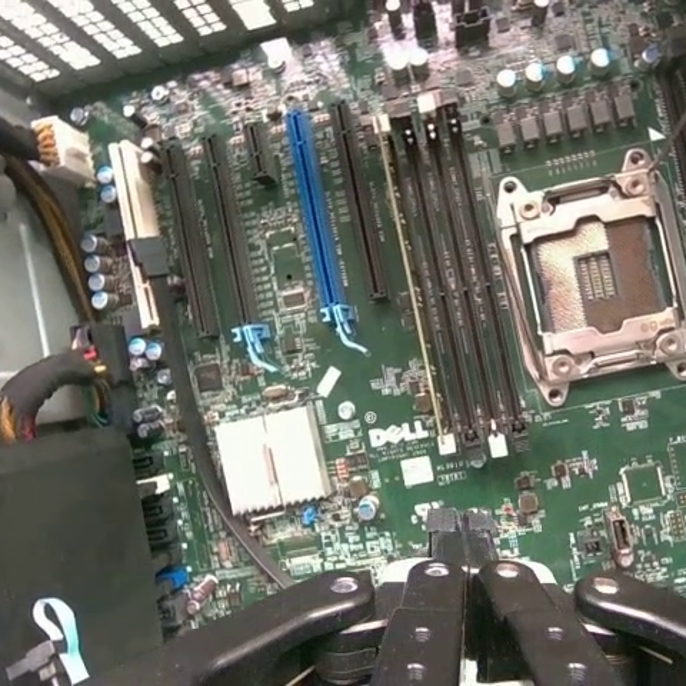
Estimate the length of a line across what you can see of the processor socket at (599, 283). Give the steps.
Actual size ~ 8.4 cm
Opposite edges: (577, 182), (618, 370)
Size in pixels = sqrt((618 - 577)**2 + (370 - 182)**2) = 192 px
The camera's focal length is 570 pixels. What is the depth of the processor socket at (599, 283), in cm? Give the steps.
Distance = focal length * actual size / size in pixels = 570 * 8.4 / 192 = 24.9 cm
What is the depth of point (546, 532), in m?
0.249
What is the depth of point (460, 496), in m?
0.253
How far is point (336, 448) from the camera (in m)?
0.258
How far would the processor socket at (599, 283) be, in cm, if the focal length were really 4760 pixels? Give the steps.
Distance = focal length * actual size / size in pixels = 4760 * 8.4 / 192 = 208.2 cm
